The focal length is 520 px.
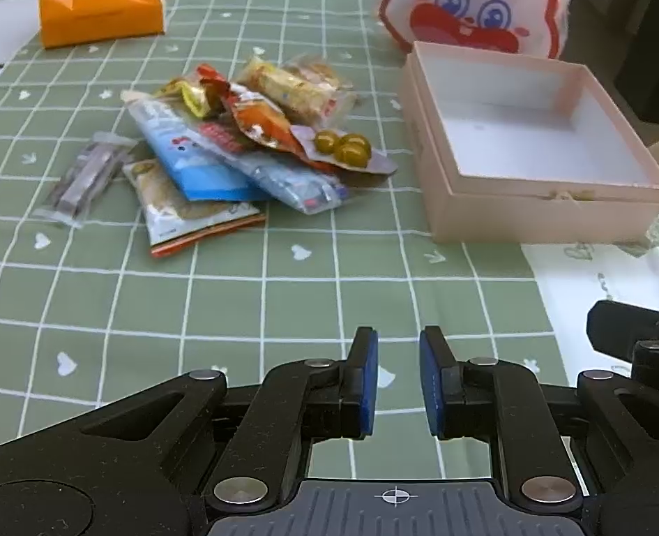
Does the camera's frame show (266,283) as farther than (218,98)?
No

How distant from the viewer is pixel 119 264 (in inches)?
13.27

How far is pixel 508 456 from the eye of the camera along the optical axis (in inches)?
2.70

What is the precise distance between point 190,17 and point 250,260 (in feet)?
1.302

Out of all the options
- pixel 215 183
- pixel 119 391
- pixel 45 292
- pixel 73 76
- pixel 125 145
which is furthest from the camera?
pixel 73 76

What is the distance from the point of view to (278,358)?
310 millimetres

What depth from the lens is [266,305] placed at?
0.332 meters

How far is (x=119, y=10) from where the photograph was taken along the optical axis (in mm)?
500

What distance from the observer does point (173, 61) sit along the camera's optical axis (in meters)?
0.511

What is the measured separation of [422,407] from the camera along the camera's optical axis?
11.71 inches

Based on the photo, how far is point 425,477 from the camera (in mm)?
270

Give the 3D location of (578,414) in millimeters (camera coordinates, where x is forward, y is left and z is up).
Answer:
(87, -45, -28)

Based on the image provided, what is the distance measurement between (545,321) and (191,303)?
0.789 ft

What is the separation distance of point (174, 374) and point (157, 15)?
0.427m

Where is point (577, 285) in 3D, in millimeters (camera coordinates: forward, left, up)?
(370, -190, -17)

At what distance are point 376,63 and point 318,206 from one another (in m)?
0.254

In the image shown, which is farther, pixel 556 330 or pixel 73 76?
pixel 73 76

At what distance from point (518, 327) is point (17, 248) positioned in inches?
14.16

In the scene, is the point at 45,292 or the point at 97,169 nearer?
the point at 45,292

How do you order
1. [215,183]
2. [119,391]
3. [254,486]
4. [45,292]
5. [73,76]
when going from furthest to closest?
[73,76] → [215,183] → [45,292] → [119,391] → [254,486]

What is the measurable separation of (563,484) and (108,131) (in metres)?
0.454

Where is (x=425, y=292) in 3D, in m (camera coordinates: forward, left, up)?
(0.352, -0.065, -0.017)

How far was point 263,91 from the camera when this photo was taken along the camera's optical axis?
0.466 metres
